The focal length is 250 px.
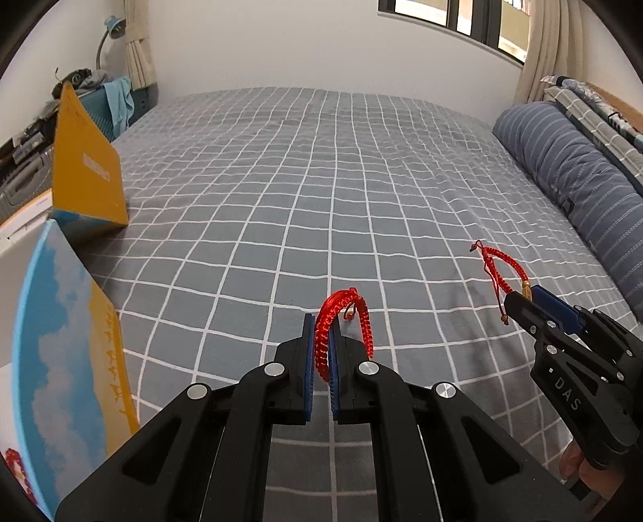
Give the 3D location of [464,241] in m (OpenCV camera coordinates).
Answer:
(0.198, -0.031, 0.296)

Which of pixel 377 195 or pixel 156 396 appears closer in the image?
pixel 156 396

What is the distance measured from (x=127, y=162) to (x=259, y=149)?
37.1 cm

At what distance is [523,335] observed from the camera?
0.187m

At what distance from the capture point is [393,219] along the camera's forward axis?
0.319m

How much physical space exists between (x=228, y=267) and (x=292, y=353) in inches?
6.78

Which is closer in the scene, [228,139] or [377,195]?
[377,195]

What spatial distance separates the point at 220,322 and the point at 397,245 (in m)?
0.208

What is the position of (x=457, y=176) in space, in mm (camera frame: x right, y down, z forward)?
(314, -198, 473)

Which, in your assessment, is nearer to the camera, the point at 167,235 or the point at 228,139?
the point at 167,235

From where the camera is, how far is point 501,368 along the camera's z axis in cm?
16.3

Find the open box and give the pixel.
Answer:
(87, 181)

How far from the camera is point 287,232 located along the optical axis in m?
0.282

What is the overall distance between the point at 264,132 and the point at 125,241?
1.476 ft

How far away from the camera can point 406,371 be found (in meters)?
0.167

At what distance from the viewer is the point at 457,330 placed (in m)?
0.193

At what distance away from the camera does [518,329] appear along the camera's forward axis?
7.56 inches

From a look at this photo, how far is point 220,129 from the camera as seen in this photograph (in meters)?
0.587
